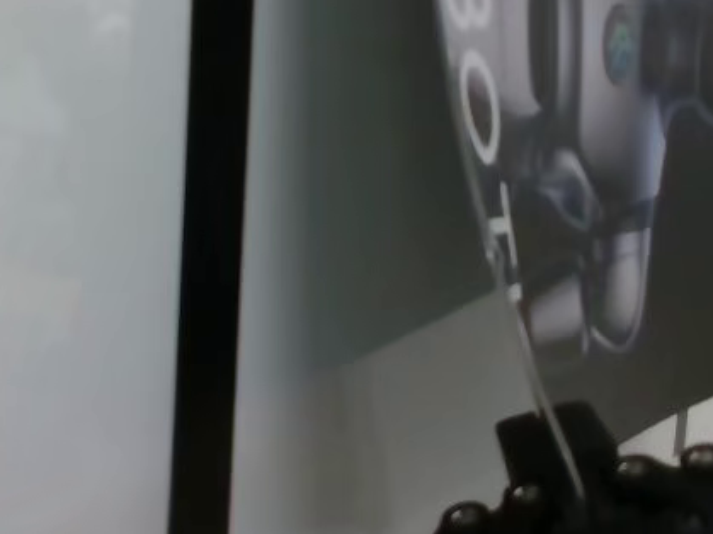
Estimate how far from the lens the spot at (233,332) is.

18.3 cm

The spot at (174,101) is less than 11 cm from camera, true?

no

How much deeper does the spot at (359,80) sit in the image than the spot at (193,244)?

2.7 cm

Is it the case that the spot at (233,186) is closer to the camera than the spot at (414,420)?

yes

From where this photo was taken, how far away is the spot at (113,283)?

16.1 cm

